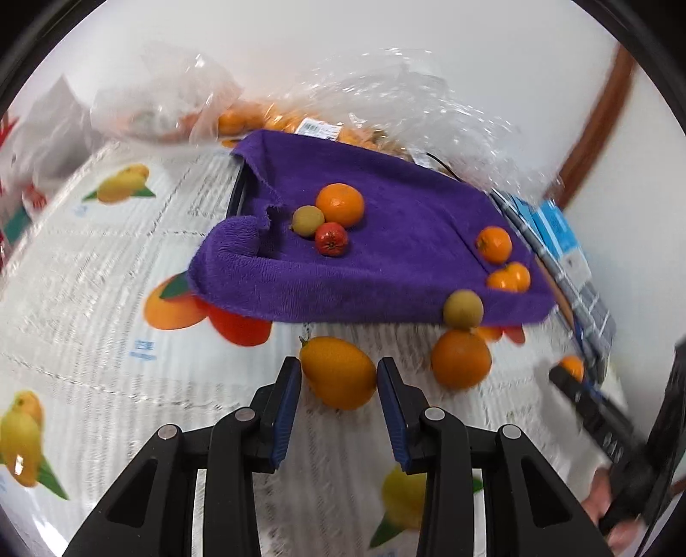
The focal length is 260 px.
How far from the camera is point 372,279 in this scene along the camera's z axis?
14.6 cm

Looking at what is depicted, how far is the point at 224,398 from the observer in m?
0.117

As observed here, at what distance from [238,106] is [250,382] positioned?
0.369 meters

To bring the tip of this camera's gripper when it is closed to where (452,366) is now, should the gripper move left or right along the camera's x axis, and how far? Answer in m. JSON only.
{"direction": "right", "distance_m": 0.069}

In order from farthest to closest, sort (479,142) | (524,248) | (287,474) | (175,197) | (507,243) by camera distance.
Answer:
(479,142), (524,248), (507,243), (175,197), (287,474)

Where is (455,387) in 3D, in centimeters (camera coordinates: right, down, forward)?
(7.4, 5.8, 15.0)

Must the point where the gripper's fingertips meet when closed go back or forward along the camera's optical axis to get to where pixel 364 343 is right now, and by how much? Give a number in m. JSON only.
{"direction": "forward", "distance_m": 0.033}

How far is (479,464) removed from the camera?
0.208 ft

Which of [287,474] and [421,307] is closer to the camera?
[287,474]

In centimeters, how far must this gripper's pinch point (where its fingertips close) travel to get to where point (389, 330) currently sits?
5.7

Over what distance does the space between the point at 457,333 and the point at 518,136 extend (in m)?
0.569

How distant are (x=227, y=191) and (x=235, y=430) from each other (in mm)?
212

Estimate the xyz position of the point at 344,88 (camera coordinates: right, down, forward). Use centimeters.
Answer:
(0.8, -33.3, 32.5)

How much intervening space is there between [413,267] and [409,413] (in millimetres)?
158

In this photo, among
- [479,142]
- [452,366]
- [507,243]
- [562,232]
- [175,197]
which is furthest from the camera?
[479,142]

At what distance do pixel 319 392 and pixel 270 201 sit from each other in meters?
0.145

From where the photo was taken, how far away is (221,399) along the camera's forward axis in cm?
11.6

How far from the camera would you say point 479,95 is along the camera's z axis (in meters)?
0.349

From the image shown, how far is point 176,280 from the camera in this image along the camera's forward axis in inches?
5.73

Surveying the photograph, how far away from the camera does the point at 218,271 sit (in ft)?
0.417

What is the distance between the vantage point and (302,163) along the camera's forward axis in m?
0.257

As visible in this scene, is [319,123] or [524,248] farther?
[319,123]

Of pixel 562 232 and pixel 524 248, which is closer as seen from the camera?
pixel 524 248

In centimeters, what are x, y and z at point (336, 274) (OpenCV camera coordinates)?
(-0.2, -1.2, 14.0)

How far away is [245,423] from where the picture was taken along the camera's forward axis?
0.072 meters

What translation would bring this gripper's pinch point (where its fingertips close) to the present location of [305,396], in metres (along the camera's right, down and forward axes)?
(-0.018, 0.018, 0.001)

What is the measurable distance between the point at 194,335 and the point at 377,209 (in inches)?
8.13
